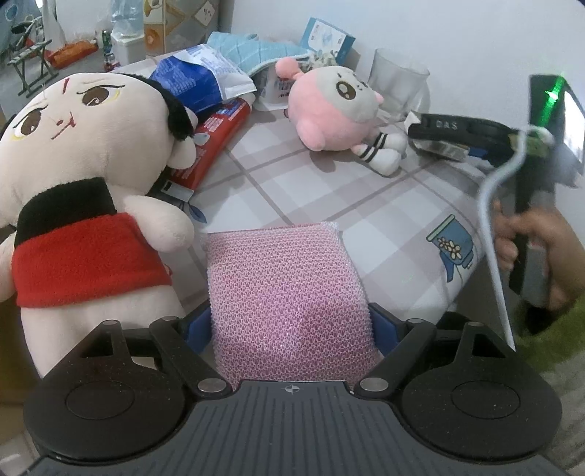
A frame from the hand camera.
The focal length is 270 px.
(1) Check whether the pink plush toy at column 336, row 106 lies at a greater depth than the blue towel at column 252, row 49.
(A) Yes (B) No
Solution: B
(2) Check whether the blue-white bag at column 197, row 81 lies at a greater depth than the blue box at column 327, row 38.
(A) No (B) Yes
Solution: A
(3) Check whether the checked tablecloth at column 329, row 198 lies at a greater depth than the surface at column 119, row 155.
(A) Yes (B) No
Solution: A
